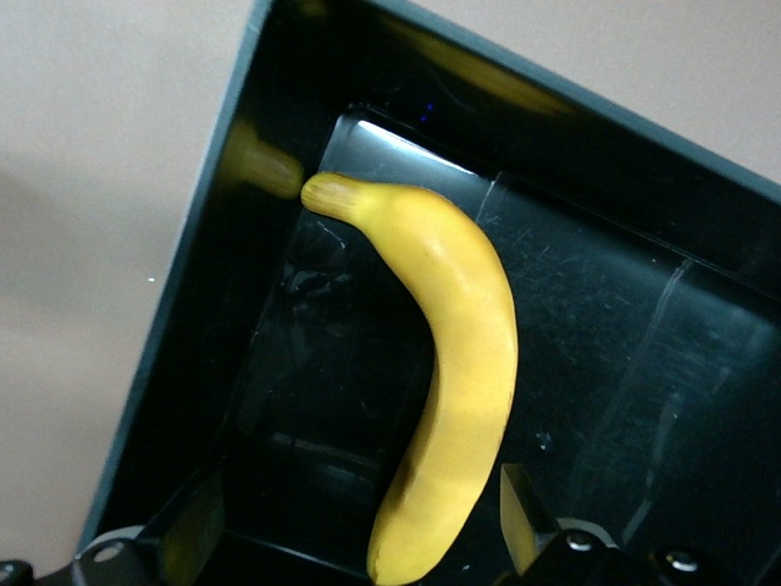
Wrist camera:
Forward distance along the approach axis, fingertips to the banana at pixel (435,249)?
3.2 centimeters
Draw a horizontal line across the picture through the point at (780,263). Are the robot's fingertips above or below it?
Below
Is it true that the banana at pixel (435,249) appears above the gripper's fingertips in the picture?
Yes
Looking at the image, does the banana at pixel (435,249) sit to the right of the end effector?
Yes
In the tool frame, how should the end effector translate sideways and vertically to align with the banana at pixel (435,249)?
Right: 2.6 centimeters, then up: 7.9 centimeters
